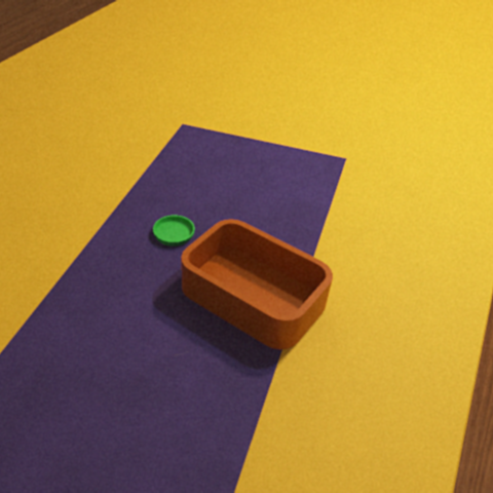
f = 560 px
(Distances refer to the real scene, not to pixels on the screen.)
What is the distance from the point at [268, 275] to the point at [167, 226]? 16 centimeters
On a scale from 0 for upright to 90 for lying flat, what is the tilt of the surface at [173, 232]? 90 degrees
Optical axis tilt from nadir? 48 degrees
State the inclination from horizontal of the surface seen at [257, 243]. 90 degrees
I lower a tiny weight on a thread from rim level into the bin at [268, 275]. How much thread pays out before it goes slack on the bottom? 4 centimeters
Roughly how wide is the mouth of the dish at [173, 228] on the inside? 5 centimeters
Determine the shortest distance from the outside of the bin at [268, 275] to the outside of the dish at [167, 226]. 4 centimeters
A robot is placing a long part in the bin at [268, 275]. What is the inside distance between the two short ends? 14 centimeters
